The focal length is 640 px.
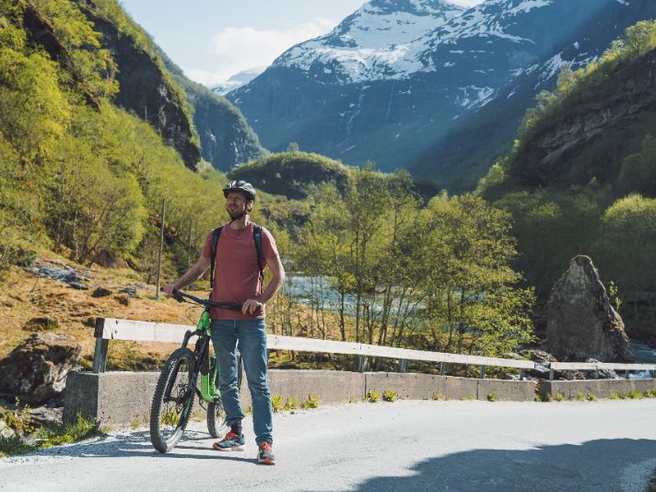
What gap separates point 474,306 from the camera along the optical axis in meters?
23.0

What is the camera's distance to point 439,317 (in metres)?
22.6

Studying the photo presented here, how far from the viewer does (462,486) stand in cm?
575

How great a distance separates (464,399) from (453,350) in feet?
27.8

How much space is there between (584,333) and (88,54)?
55.6 m

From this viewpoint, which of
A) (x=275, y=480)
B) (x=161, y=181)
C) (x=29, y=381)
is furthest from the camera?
(x=161, y=181)

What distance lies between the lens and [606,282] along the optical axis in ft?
178

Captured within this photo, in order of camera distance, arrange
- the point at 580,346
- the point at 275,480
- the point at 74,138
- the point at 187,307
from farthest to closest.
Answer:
the point at 74,138
the point at 580,346
the point at 187,307
the point at 275,480

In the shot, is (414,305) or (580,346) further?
(580,346)

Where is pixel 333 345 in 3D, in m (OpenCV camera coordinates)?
(0.09, 1.60, 10.45)

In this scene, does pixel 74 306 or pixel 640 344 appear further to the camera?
pixel 640 344

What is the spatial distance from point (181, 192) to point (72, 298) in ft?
118

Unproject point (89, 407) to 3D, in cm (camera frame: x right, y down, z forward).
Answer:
(-232, 157, 621)

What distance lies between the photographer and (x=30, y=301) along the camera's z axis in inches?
865

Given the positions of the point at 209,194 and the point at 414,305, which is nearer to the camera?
the point at 414,305

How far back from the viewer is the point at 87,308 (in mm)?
22749

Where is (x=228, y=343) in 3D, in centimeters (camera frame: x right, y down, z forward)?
(-89, 87, 574)

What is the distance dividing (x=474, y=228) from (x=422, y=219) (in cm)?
374

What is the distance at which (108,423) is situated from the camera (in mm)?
6298

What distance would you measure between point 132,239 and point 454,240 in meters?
24.1

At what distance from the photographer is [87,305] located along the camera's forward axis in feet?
75.9

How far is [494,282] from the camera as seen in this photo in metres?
24.0

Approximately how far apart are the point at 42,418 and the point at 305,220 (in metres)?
13.6
